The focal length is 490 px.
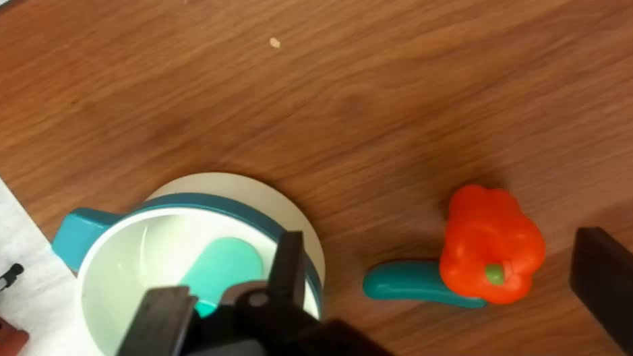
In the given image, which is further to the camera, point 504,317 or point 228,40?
point 504,317

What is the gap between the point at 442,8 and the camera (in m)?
0.241

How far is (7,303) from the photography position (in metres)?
1.386

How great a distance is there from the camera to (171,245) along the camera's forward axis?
12.06 inches

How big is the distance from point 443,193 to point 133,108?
7.06 inches

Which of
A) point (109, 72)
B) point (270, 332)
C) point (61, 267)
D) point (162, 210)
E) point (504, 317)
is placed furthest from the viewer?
point (61, 267)

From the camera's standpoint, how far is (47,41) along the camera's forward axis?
0.276 metres

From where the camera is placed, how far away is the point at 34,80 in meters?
0.285

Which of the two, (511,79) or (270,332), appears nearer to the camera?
(270,332)

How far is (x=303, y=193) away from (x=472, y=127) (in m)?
0.102

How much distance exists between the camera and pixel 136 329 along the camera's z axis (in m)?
0.103

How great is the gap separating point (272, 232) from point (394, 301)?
117mm

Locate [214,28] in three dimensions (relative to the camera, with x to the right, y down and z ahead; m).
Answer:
(-0.052, -0.076, 0.260)

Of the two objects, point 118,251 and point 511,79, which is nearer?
point 511,79

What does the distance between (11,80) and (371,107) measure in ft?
0.649

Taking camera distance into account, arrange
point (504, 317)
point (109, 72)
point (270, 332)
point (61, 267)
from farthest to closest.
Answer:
point (61, 267) > point (504, 317) > point (109, 72) > point (270, 332)

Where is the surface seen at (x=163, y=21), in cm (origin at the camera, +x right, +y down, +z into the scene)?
(-7.8, -8.0, 26.3)

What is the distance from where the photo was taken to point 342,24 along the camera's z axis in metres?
0.251

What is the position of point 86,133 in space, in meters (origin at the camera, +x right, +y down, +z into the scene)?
(-0.129, -0.025, 0.292)

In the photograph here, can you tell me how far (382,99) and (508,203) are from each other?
0.282ft

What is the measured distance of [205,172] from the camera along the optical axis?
29.1 centimetres

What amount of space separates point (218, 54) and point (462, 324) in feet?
0.726

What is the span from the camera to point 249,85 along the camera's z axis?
0.269m
